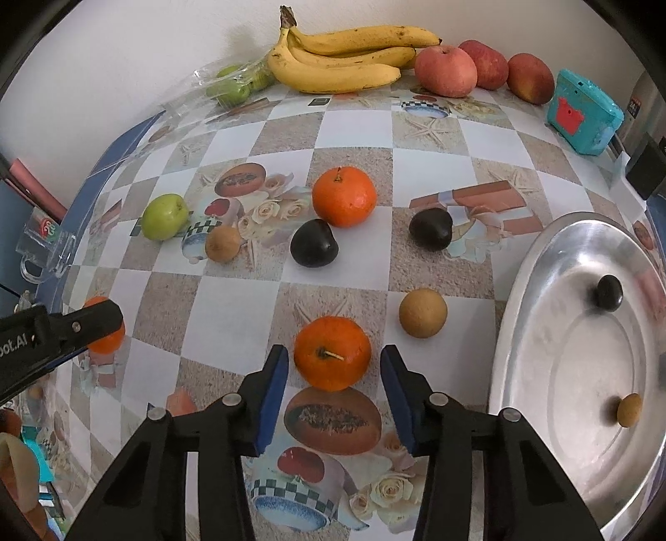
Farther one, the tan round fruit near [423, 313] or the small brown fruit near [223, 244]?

The small brown fruit is more distant.

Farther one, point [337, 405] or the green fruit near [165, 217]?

The green fruit near [165, 217] is more distant.

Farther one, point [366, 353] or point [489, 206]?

Point [489, 206] is more distant.

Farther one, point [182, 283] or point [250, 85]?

Point [250, 85] is more distant.

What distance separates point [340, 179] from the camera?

About 14.0 cm from the camera.

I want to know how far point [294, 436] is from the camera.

Roughly 12.4 cm from the viewpoint.

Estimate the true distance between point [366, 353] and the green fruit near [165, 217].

About 18.4 cm.

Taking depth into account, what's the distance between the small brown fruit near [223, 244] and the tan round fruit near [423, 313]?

Estimated: 13.0 cm.

